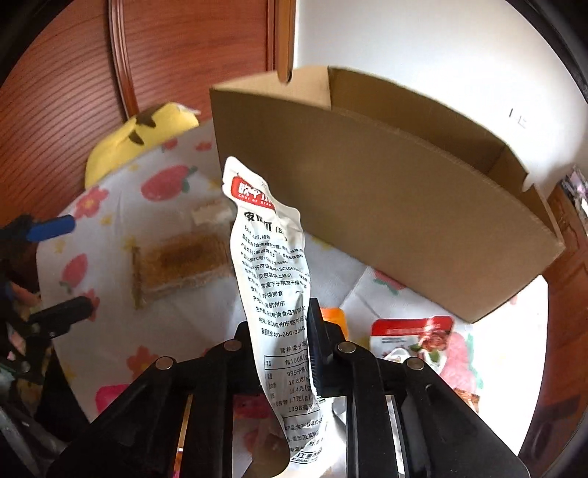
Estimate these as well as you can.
The z-distance from the camera to the box near (386, 205) is 14.0 cm.
The z-distance from the camera to the white pouch near (271, 279) is 9.3 cm.
The z-distance from the camera to the point at (325, 159) is 14.4 cm.
The z-distance from the camera to the red packet near (412, 334) is 13.6 cm.
The z-distance from the camera to the point at (264, 285) is 8.9 cm.
The z-distance from the camera to the point at (354, 290) is 17.9 cm.
Of the point at (444, 170) and the point at (327, 263), the more distant from the viewpoint is the point at (327, 263).
Of the point at (299, 429) and the point at (404, 99), the more distant from the viewpoint is the point at (404, 99).
